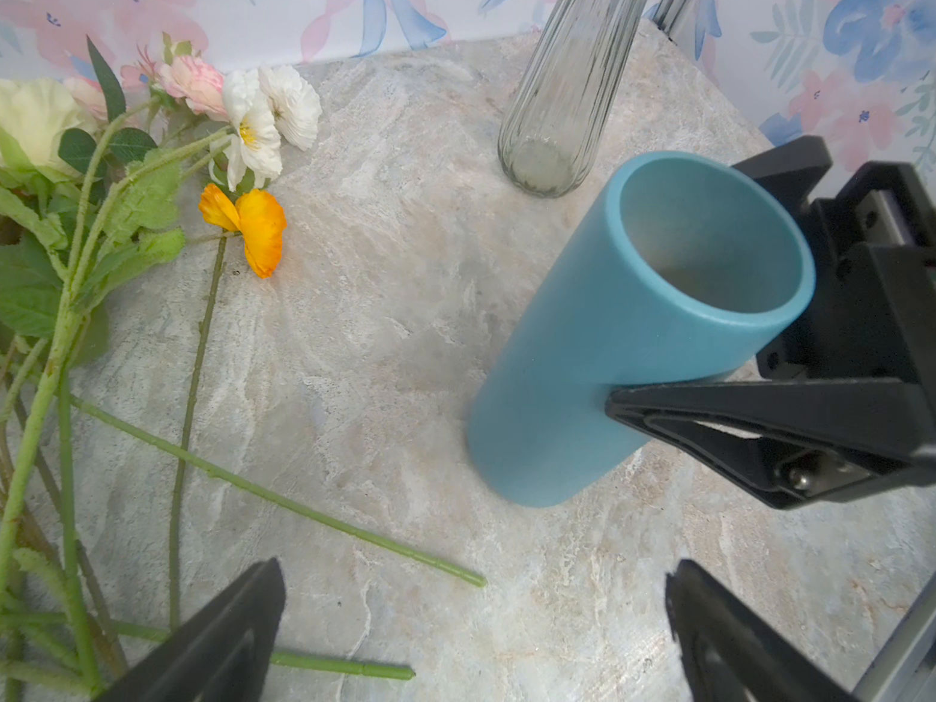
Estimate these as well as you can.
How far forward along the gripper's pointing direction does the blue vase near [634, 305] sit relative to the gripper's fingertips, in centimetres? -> 5.6 centimetres.
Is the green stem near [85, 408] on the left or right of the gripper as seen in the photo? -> Left.
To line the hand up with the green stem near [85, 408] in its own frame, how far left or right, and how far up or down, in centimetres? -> Left: 23.4 centimetres / down: 5.0 centimetres.
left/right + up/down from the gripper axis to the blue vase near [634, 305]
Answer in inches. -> Right: 2.0 inches / up: 1.7 inches.
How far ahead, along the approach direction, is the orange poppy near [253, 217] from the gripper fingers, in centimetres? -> 26.3 centimetres.
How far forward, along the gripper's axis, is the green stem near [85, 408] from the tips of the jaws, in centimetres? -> 14.5 centimetres.
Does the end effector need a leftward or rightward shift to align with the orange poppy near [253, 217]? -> Left.
